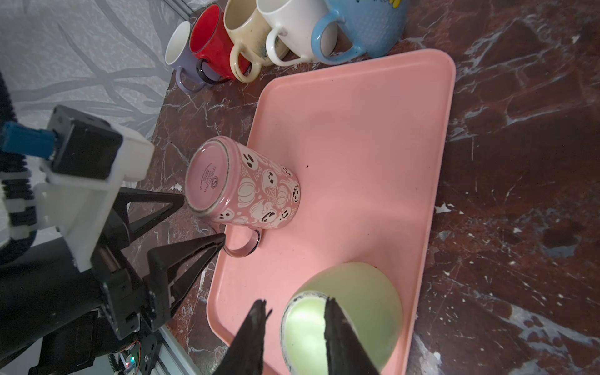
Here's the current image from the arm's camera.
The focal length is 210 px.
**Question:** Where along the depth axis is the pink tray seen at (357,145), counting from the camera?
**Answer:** Roughly 25.8 cm.

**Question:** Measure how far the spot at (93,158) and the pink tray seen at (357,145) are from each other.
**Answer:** Roughly 24.0 cm.

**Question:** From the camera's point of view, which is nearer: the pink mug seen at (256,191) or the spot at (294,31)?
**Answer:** The pink mug seen at (256,191).

